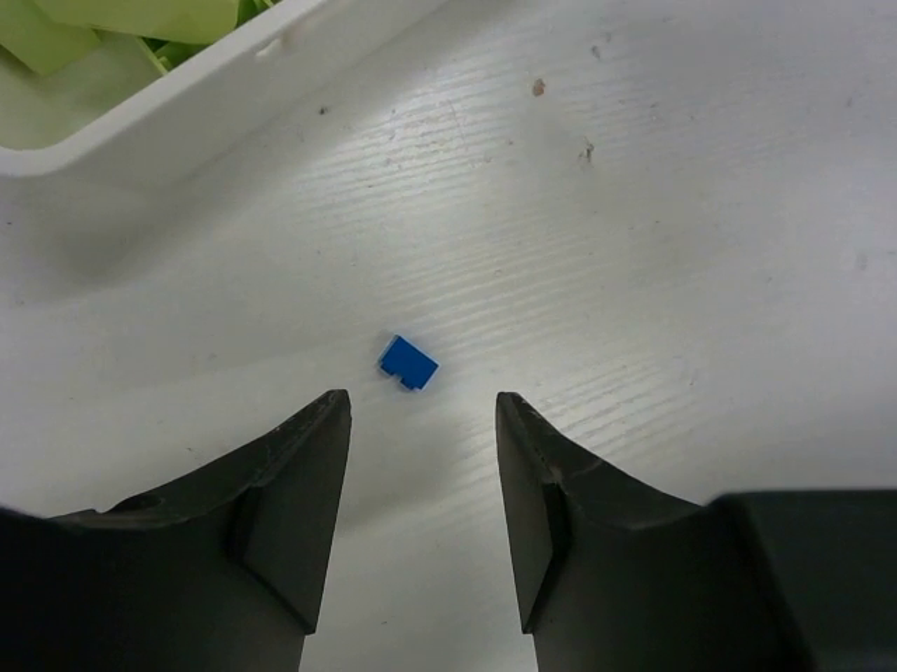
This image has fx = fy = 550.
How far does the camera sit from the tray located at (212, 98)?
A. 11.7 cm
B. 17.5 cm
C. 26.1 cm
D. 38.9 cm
A

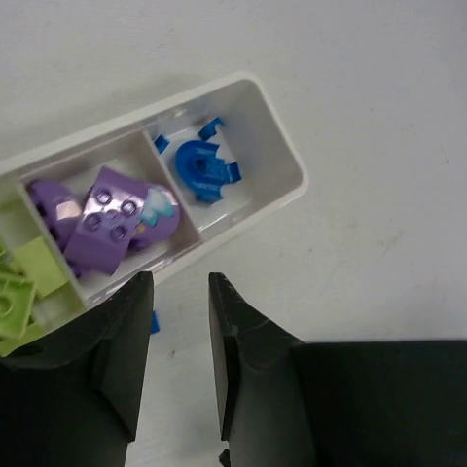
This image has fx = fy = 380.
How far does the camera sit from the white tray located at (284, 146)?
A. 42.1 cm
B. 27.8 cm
B

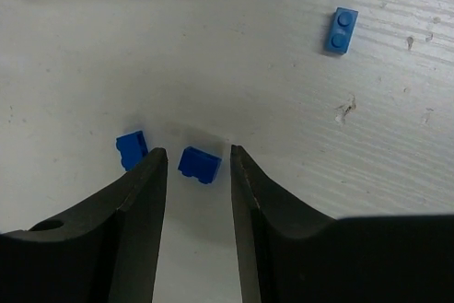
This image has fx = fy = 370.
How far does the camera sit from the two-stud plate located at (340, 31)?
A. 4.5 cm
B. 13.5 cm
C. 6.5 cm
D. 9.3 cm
B

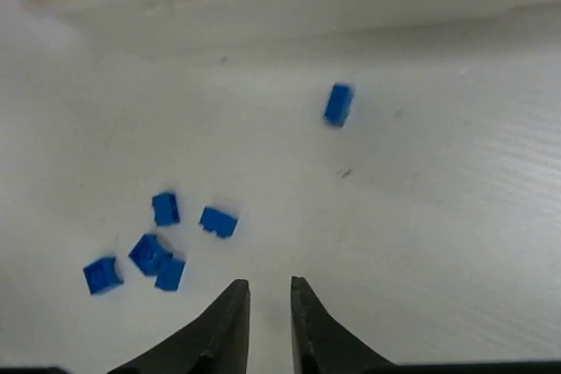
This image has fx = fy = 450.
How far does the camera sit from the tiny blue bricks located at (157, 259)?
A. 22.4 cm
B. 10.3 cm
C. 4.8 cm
A

